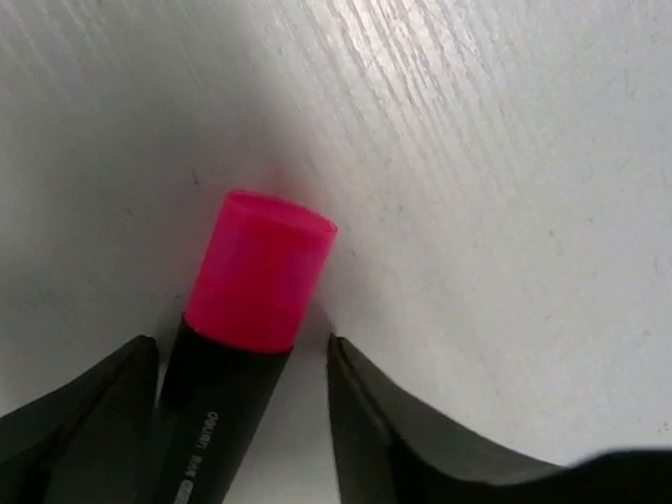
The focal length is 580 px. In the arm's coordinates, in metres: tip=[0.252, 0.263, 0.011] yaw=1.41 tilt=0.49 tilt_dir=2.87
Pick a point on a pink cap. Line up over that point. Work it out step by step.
Pink cap: at (259, 278)
Spot straight below the gripper: (240, 350)
Error right in the image ~ 0.005 m
Error up in the image ~ 0.027 m
Image right, in the arm's axes = (cos(yaw), sin(yaw)) = (cos(1.41), sin(1.41)) = (0.160, 0.987)
Image up, in the arm's axes = (-sin(yaw), cos(yaw)) = (-0.987, 0.160)
Move = error right * image right + error up * image up = 0.005 * (0.160, 0.987) + 0.027 * (-0.987, 0.160) = (-0.026, 0.009) m
Goal = tip + move = (0.252, 0.263) + (-0.026, 0.009) = (0.226, 0.272) m
Distance to move = sqrt((-0.026)**2 + 0.009**2) = 0.028 m
Lined up before moving (within 0.02 m)? 0.028 >= 0.02, so no
